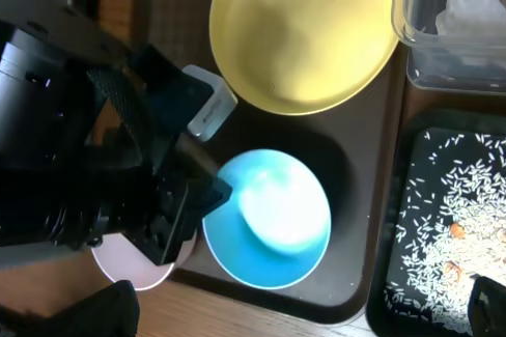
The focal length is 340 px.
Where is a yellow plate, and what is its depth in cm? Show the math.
Location: (303, 51)
Opposite edges: (215, 57), (388, 57)
Apparent size = 388 − 215 = 173 px
Physical size ≈ 16.3 cm
Distance = focal length × physical size / apparent size = 340 × 16.3 / 173 = 32.0 cm
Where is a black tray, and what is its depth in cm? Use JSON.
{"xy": [418, 336], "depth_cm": 28.3}
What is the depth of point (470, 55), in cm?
21.2
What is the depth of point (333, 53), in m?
0.306
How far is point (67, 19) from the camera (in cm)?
16.8
